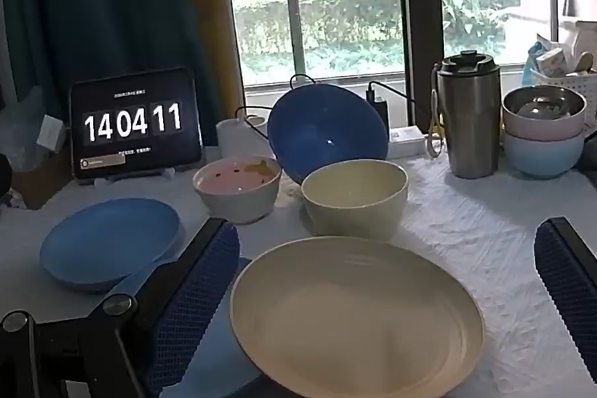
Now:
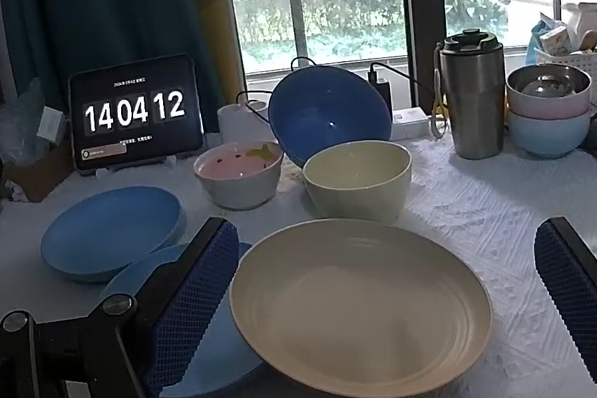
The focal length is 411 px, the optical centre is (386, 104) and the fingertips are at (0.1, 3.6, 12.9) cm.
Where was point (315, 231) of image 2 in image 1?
[312, 248]
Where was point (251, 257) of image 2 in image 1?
[249, 272]
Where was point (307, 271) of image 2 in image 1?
[303, 287]
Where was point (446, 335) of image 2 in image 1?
[439, 350]
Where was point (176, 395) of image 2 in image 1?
out of view
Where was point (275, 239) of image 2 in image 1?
[272, 255]
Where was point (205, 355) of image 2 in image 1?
[204, 360]
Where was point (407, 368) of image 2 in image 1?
[400, 381]
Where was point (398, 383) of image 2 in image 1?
[391, 396]
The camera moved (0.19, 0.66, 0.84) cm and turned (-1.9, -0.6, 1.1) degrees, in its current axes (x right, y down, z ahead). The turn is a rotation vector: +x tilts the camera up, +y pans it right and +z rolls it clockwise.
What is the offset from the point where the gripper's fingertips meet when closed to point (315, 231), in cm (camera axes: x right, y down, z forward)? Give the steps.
In image 1: (312, 248)
Lens distortion: small
With the camera's turn undone = (312, 248) rotated by (1.9, 0.6, -1.1) degrees = (320, 234)
Parallax in x = 320 - 315 = 5 px, too small to triangulate
Depth by eye ≈ 34.8 cm
Right of the camera ≈ -6.2 cm
Down from the camera ≈ 11.2 cm
From the fingertips = (right, down, depth) - fingertips = (-6.2, 11.2, 34.8) - (0.1, 3.6, 12.9) = (-6.3, 7.6, 21.9) cm
Would closing now pinch that exact spot? no
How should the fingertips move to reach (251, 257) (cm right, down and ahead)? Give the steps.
In image 1: (249, 272)
Lens distortion: too large to triangulate
Depth by eye ≈ 29.4 cm
Right of the camera ≈ -10.5 cm
Down from the camera ≈ 12.0 cm
From the fingertips = (right, down, depth) - fingertips = (-10.5, 12.0, 29.4) - (0.1, 3.6, 12.9) = (-10.6, 8.4, 16.5) cm
Would closing now pinch that exact spot? no
